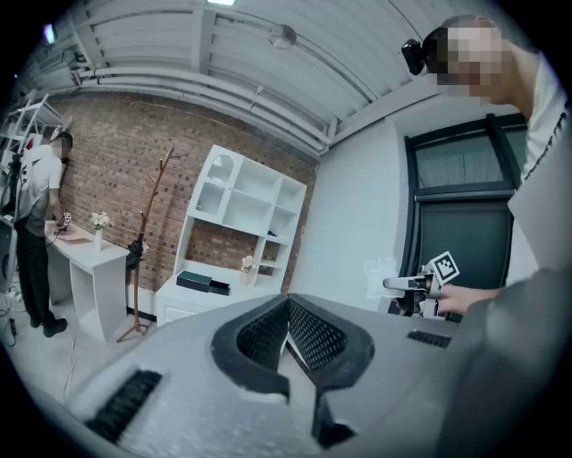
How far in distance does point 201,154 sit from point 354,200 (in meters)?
1.673

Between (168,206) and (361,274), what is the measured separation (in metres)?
1.897

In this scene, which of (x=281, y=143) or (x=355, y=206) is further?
(x=281, y=143)

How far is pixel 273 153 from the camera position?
1.584 meters

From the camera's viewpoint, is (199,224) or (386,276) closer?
(386,276)

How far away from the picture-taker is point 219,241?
4.393 feet

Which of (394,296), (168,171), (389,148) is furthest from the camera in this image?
(168,171)

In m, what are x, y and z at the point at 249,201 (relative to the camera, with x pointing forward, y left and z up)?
(1.373, 0.381, 0.286)

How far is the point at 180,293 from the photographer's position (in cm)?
70.8

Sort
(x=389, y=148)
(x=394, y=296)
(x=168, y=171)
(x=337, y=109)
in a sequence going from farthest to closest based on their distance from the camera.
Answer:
1. (x=337, y=109)
2. (x=168, y=171)
3. (x=389, y=148)
4. (x=394, y=296)

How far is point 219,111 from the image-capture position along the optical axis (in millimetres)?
1235

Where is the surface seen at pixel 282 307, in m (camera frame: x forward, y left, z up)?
(0.097, 0.003, -0.061)

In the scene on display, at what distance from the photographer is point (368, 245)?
100.8 centimetres

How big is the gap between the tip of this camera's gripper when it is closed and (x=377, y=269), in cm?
32.7

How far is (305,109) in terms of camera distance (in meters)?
1.394

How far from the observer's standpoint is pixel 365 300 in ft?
2.947

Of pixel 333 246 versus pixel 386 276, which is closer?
pixel 386 276

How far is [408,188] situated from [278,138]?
1.608 metres

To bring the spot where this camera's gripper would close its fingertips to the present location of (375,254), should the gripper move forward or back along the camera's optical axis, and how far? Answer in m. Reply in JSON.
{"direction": "forward", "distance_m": 0.822}

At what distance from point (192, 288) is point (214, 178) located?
2.914 feet

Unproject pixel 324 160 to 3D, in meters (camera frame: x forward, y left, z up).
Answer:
(1.818, -0.566, 1.003)

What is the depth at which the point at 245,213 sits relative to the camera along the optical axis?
1.378m

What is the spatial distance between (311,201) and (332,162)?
0.612 metres

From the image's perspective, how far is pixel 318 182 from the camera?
183.1cm

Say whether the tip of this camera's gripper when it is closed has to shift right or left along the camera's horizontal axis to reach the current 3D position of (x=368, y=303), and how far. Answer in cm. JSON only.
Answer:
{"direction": "right", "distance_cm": 62.1}

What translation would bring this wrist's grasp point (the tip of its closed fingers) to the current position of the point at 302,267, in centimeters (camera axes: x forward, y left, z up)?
(153.3, -19.5, -43.3)

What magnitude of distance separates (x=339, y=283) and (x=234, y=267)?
1094mm
